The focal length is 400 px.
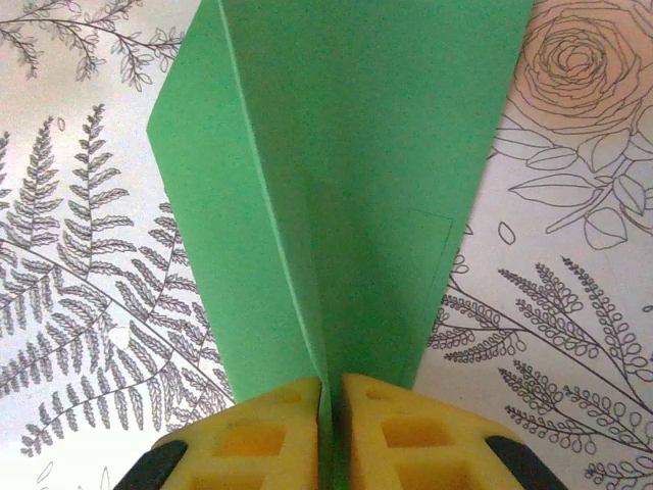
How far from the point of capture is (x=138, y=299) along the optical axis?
0.367 feet

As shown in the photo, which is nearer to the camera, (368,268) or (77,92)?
(368,268)

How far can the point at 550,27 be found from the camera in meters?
0.099

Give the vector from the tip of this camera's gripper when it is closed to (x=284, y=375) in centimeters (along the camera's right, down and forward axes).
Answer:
(-1.2, -0.4, 0.4)

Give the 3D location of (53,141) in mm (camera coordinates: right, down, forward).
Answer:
(-91, -34, 130)

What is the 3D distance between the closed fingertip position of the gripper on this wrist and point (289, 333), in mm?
18

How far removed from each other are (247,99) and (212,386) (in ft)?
0.257

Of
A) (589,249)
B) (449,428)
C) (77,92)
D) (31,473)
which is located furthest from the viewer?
(77,92)

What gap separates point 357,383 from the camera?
8.4 centimetres

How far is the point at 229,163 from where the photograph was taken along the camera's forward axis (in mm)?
111

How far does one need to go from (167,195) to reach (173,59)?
45 millimetres

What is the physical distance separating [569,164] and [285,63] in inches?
3.05

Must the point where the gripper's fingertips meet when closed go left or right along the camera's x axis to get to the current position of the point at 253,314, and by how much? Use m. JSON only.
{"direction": "left", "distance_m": 0.021}

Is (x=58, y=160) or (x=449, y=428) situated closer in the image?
(x=449, y=428)

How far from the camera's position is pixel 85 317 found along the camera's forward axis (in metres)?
0.115

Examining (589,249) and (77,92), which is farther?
(77,92)

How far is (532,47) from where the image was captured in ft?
0.326

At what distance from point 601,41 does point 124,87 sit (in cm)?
13.6

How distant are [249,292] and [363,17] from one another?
79 mm

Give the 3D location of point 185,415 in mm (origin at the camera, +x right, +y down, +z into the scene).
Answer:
(-37, 44, 103)

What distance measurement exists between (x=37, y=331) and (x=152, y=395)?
0.146ft

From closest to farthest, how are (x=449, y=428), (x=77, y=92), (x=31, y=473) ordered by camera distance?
(x=449, y=428) → (x=31, y=473) → (x=77, y=92)

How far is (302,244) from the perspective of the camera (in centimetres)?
10.1

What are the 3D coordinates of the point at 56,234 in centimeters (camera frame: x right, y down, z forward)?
(-8.5, -0.3, 12.3)

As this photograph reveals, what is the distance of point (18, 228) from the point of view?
0.415 ft

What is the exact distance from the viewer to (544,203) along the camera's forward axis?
9.2 centimetres

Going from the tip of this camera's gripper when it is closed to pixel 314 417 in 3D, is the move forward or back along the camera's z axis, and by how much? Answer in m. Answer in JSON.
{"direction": "back", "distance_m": 0.022}
